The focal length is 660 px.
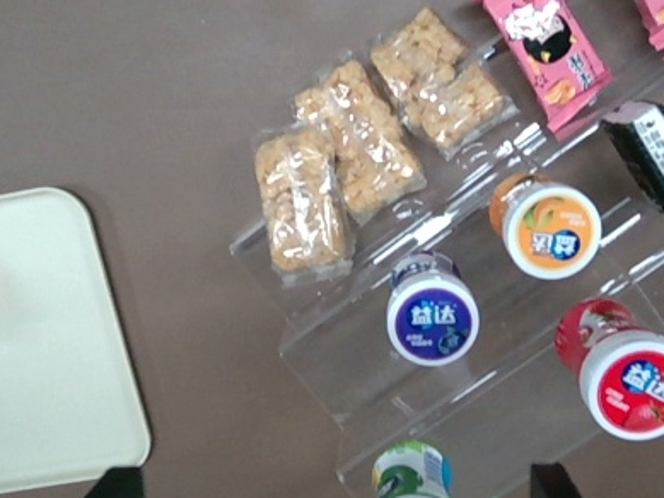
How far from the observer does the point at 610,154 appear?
20.24 inches

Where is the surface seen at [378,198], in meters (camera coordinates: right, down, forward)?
(0.035, -0.038, 0.494)

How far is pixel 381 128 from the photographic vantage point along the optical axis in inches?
19.18

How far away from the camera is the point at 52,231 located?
578 mm

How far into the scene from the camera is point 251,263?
56.8 centimetres

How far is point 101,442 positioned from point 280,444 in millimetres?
164

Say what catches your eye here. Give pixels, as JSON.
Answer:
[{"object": "clear acrylic stepped rack", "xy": [514, 399]}]

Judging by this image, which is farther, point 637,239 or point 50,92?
point 50,92

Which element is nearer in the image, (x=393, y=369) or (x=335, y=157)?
(x=335, y=157)

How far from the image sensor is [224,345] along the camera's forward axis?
58.7cm

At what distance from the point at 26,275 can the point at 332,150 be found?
0.295 metres

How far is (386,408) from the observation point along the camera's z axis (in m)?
0.516

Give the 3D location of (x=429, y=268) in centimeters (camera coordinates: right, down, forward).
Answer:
(6.2, 1.2, 41.3)

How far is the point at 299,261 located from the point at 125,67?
0.215 metres

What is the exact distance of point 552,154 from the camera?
51.8 centimetres

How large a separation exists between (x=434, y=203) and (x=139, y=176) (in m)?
0.247

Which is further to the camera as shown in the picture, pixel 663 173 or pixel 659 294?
pixel 659 294

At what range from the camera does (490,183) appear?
0.527 meters
